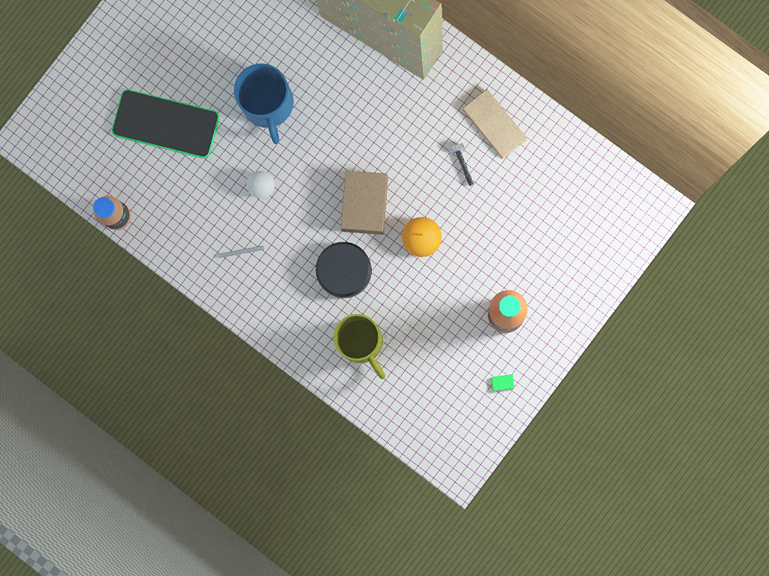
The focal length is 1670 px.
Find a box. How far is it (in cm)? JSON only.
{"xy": [364, 202], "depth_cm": 255.1}
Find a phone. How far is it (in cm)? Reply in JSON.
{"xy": [165, 124], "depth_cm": 260.9}
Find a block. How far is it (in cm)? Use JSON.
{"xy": [502, 382], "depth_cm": 255.0}
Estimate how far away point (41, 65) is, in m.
3.54
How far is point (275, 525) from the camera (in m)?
3.43
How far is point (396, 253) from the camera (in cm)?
258.5
